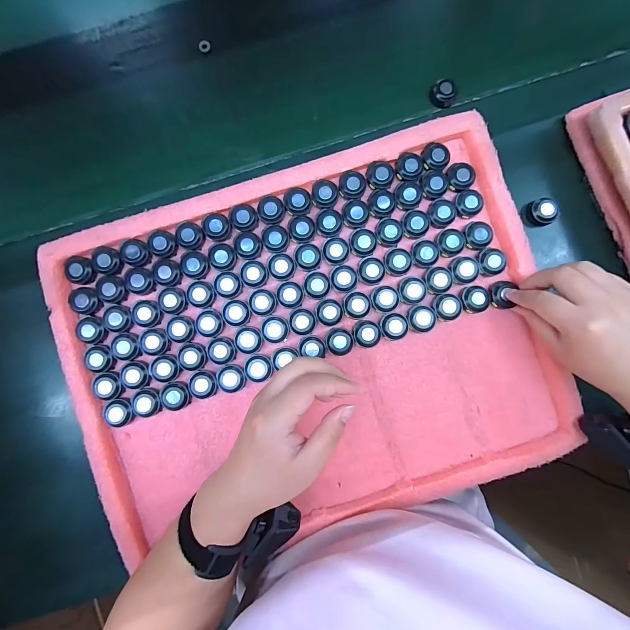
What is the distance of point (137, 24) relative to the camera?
382mm

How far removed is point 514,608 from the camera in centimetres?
19.0

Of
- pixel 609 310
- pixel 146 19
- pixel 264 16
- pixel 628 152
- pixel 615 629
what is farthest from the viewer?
pixel 264 16

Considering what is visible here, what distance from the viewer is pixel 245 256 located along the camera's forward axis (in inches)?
12.69

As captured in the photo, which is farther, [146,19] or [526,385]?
[146,19]

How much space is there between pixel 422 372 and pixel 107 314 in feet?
1.121

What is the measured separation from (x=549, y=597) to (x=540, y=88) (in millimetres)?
507

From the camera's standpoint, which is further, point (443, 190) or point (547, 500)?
point (547, 500)

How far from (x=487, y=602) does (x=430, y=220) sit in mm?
318

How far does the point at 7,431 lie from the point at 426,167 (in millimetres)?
626

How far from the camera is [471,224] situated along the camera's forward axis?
1.084 ft

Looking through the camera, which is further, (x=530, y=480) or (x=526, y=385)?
(x=530, y=480)

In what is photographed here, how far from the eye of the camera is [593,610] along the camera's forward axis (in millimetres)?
183

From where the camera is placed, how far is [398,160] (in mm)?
331

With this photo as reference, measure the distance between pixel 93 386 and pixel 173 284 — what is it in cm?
13.3

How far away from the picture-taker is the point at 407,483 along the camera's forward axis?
0.319m

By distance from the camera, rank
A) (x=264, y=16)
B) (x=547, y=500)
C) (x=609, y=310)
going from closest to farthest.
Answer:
(x=609, y=310), (x=264, y=16), (x=547, y=500)

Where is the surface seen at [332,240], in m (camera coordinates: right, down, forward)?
(0.018, -0.080, 0.326)

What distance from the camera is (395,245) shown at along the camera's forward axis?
0.334 metres

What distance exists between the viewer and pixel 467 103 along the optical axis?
0.366 metres

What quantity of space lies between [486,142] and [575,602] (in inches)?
15.39

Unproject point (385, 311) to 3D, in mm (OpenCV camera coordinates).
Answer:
(76, -3, 328)

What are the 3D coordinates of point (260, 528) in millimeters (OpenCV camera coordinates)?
(-49, 191, 271)
